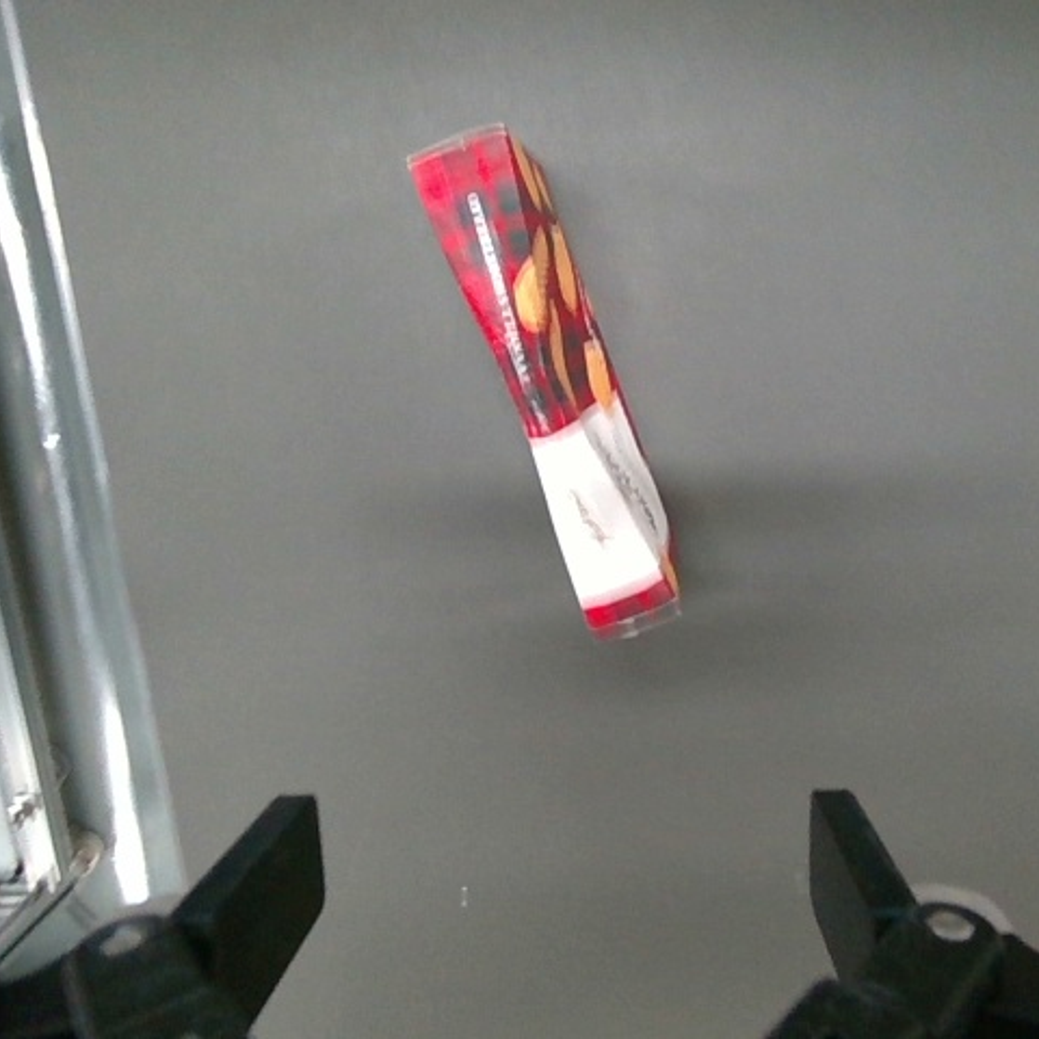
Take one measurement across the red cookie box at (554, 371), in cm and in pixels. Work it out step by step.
Actual span ~ 21.3 cm
Edges: (461, 134), (654, 624)
Span in the image = sqrt((654 - 461)**2 + (624 - 134)**2) = 527 px
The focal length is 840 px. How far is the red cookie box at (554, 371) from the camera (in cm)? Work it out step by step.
Distance = focal length * actual span / span in the image = 840 * 21.3 / 527 = 34.0 cm
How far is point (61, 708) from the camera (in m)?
0.498
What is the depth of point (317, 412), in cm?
45.2
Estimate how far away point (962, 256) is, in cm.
42.6
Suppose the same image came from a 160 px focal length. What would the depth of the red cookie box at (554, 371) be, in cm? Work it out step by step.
Distance = focal length * actual span / span in the image = 160 * 21.3 / 527 = 6.5 cm
